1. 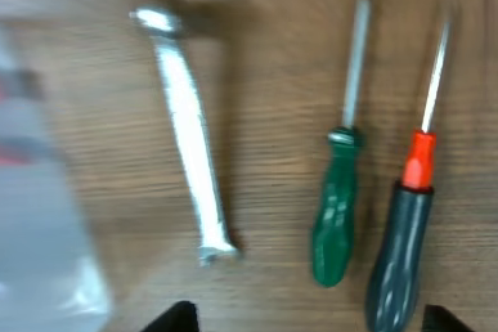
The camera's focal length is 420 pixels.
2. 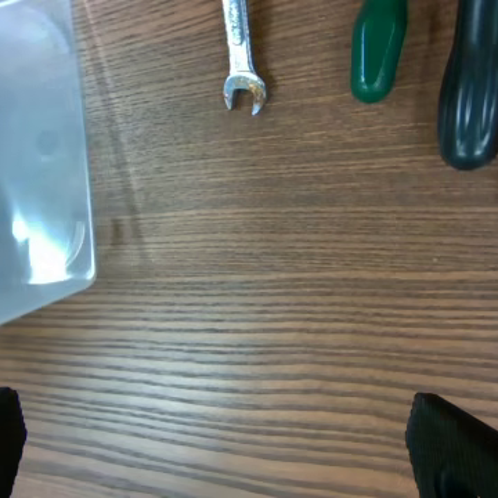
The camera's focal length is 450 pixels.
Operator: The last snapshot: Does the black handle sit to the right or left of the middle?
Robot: Right.
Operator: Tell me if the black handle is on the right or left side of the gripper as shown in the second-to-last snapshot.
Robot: Right.
